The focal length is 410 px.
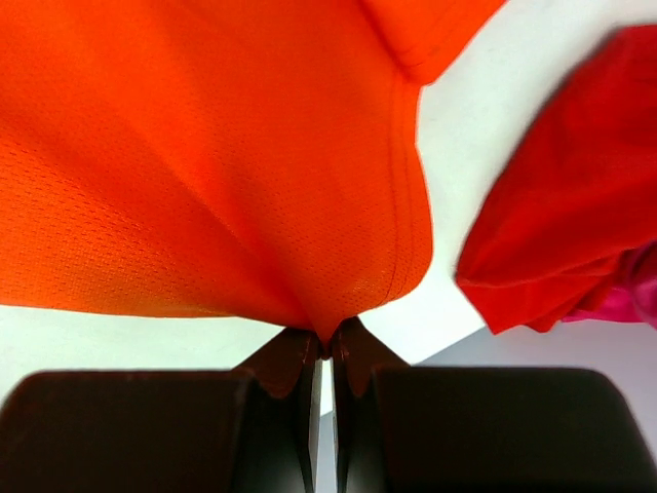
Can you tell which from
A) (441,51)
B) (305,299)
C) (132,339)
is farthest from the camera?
(132,339)

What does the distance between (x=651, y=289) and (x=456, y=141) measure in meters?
0.182

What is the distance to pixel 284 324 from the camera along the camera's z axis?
0.367 feet

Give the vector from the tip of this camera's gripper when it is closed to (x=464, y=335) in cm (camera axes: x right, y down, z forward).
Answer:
(13.1, 6.4, 22.8)

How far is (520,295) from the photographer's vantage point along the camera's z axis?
325 mm

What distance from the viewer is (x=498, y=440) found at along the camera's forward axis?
0.030 m

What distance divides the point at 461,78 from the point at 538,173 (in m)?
0.073

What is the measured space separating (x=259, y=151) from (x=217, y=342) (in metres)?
0.180

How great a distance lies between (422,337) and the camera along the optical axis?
0.356 m

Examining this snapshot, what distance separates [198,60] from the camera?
0.123 meters

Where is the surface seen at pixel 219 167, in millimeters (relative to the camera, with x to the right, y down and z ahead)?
(-33, -24, 128)

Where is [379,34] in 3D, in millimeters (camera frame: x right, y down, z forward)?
(20, -76, 146)

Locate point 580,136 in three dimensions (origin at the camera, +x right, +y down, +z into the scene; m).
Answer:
(0.123, -0.052, 0.193)

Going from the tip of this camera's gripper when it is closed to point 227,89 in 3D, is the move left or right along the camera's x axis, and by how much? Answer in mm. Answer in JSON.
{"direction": "left", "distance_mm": 31}

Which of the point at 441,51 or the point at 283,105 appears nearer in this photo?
the point at 283,105

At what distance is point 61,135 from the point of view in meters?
0.118

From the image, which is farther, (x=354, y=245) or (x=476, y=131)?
(x=476, y=131)

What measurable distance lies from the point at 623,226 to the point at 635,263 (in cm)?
9.7

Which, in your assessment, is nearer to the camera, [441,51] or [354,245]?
[354,245]

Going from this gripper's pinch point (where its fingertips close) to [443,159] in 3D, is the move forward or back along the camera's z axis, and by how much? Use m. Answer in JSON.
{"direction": "forward", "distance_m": 0.058}

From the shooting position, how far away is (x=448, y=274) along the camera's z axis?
0.291m

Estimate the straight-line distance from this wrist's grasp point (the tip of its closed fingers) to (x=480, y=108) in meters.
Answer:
0.119

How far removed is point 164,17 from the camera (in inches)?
4.61

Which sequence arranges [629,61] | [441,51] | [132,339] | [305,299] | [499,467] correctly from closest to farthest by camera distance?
1. [499,467]
2. [305,299]
3. [441,51]
4. [629,61]
5. [132,339]

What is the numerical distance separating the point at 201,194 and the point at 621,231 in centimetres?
20.8

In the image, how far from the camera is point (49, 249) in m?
0.116

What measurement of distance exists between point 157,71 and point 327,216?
0.221ft
